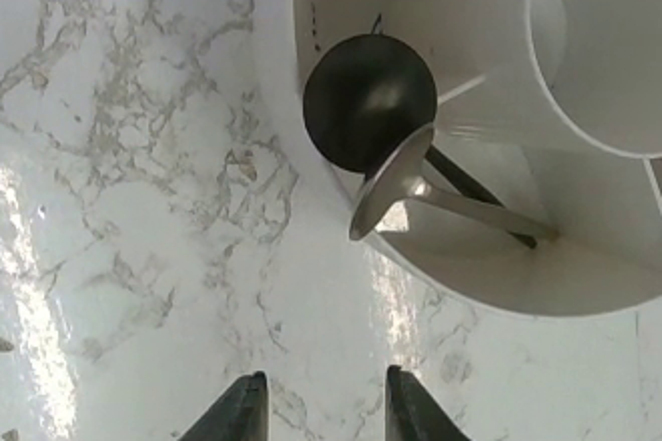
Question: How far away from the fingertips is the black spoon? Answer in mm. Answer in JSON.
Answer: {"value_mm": 67}

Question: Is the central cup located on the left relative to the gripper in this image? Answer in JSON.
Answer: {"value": false}

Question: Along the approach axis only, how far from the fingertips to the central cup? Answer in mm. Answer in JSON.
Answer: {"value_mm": 122}

